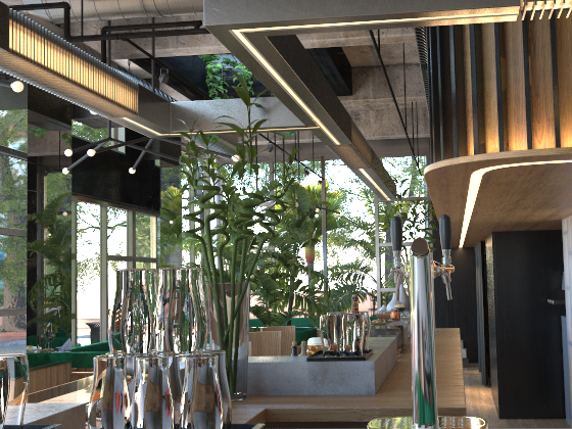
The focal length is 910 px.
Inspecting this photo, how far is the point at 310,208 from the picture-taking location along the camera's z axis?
13.0m

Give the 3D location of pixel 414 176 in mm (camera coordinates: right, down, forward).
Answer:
(2333, -698, 16398)

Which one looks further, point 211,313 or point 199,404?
point 211,313

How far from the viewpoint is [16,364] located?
2.33 metres

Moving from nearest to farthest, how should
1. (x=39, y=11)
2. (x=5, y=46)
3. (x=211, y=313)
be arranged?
(x=5, y=46) → (x=211, y=313) → (x=39, y=11)

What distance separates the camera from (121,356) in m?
2.17

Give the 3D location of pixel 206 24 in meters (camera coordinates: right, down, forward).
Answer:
(-0.23, -0.55, 2.60)

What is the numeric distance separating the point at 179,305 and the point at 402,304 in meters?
5.52

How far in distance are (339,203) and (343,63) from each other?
17.8 feet

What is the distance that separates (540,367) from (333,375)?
617cm

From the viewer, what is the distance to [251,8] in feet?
8.46

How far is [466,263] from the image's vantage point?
1590 cm

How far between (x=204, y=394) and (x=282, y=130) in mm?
2511

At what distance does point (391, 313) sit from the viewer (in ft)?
24.4

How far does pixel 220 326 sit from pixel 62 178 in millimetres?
6095

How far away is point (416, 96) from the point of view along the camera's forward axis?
12238 mm

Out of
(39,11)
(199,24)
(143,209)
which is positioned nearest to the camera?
(39,11)

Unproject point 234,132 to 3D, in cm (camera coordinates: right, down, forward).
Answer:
(-26, -41, 451)

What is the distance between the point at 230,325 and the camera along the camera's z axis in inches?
157

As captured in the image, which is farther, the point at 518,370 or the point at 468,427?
the point at 518,370

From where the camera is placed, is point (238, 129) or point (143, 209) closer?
point (238, 129)

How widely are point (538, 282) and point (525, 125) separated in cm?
656

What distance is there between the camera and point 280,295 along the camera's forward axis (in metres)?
12.7
